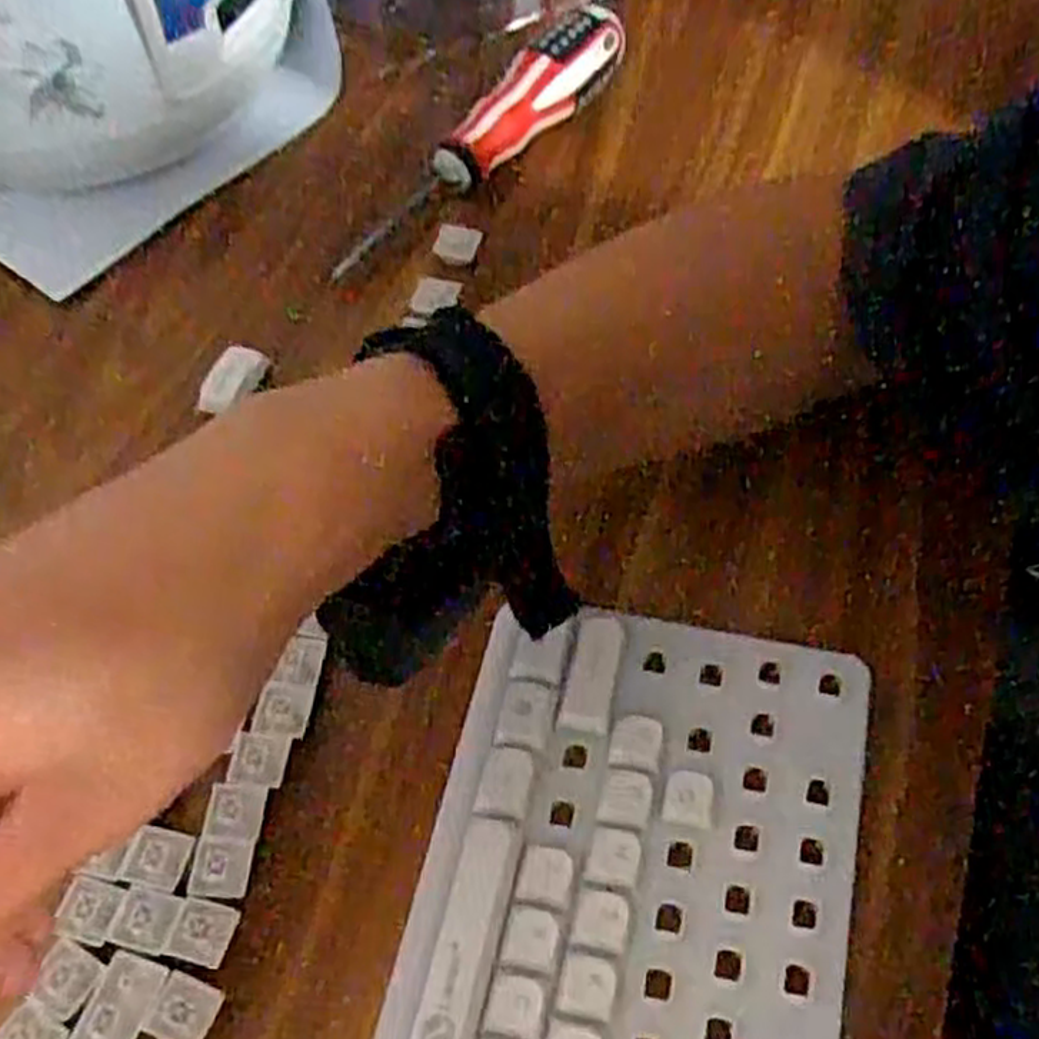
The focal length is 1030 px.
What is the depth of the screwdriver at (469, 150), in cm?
45.2
